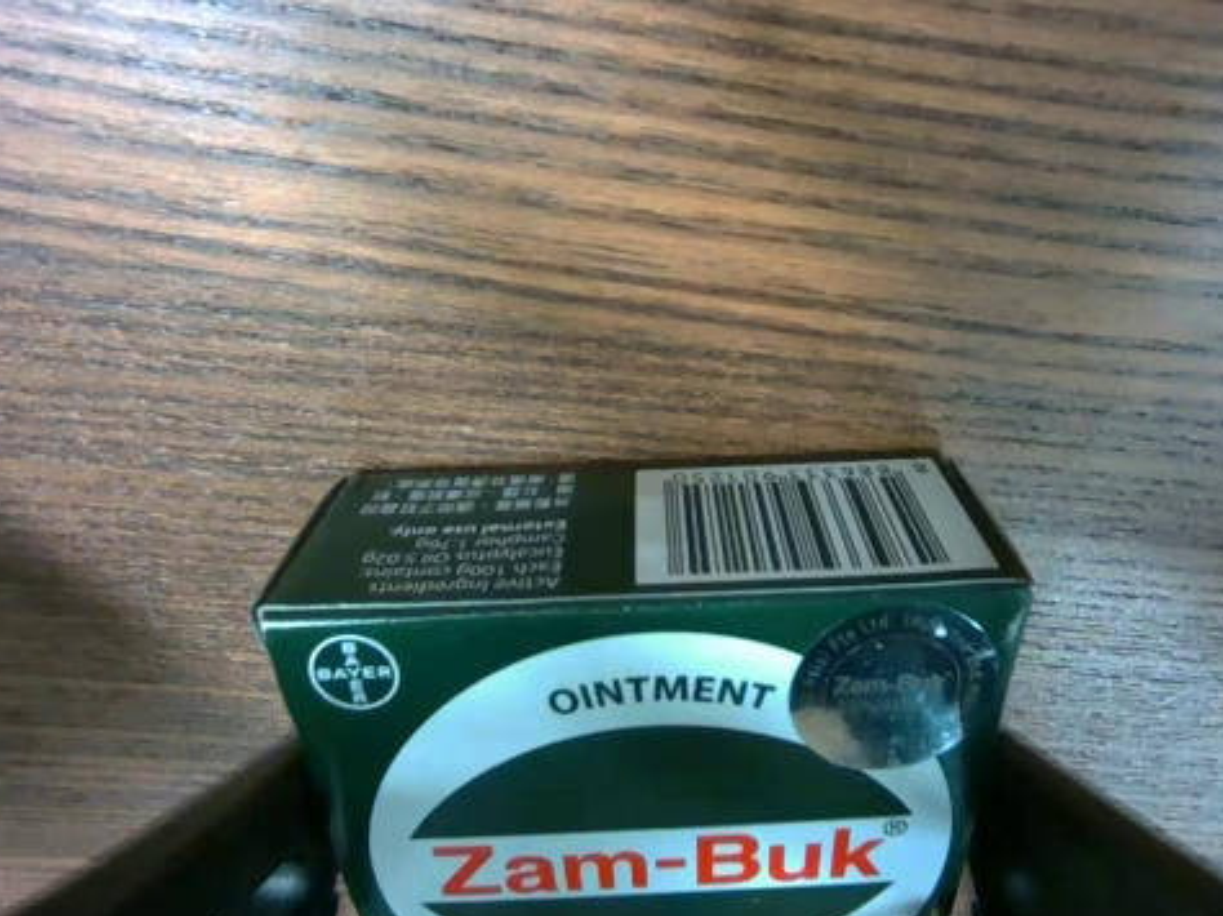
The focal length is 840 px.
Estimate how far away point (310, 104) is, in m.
0.073
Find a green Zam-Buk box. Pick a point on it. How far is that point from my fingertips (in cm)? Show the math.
Where the fingertips would meet: pixel (655, 763), depth ≈ 9.5 cm
Green Zam-Buk box: pixel (646, 669), depth ≈ 7.1 cm
Ahead = object depth − fingertip depth = 7.1 − 9.5 = -2.4 cm
Right of the fingertips ≈ -0.1 cm
Down from the fingertips ≈ -1.7 cm
Distance = √(ahead² + right² + down²) = √((-2.4)² + (-0.1)² + (-1.7)²) = 2.9 cm
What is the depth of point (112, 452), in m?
0.089
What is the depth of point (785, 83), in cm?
7.2
